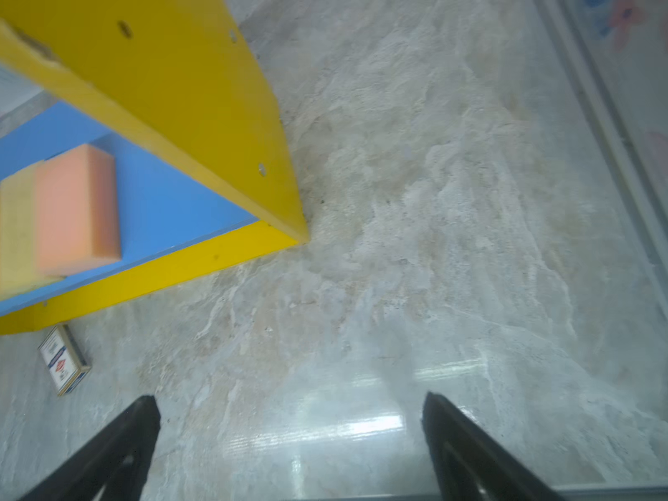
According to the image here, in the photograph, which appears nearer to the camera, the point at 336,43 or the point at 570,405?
the point at 570,405

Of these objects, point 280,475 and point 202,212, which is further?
point 280,475

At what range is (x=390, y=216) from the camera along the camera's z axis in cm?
34.3

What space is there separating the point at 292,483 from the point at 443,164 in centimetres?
38.6

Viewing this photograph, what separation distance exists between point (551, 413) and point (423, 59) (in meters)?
0.376

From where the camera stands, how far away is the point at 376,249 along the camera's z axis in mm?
341

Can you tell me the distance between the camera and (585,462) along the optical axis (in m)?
0.291

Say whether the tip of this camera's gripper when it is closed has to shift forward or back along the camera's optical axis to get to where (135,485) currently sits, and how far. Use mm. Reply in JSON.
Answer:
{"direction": "back", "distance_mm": 20}

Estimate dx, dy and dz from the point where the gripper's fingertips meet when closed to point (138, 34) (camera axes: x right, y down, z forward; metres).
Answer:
(-0.067, -0.137, 0.015)

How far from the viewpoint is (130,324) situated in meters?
0.384

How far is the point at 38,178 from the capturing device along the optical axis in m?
0.223

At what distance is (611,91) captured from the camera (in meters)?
0.334

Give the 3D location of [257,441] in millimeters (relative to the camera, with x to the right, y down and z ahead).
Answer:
(-95, 221, 335)

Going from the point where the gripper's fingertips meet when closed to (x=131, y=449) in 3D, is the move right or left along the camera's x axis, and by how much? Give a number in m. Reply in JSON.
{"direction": "left", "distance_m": 0.040}

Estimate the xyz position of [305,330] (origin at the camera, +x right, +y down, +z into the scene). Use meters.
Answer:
(-0.037, 0.092, 0.343)

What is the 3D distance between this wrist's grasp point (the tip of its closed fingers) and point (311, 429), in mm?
276

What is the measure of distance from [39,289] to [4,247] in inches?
1.98

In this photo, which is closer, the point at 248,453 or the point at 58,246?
the point at 58,246

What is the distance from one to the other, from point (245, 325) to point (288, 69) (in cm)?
33.8

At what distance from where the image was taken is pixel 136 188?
0.236 meters

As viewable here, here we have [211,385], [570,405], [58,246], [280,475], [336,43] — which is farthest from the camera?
[336,43]

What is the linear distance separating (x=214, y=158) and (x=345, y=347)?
0.254m

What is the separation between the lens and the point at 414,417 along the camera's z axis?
0.314 meters

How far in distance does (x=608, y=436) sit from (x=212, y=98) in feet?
1.368

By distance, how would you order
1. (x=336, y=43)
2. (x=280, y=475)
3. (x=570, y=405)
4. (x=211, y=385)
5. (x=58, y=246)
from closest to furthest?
1. (x=58, y=246)
2. (x=570, y=405)
3. (x=280, y=475)
4. (x=211, y=385)
5. (x=336, y=43)

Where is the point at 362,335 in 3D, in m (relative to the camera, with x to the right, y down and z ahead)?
(0.029, 0.092, 0.332)

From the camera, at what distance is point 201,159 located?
5.24 inches
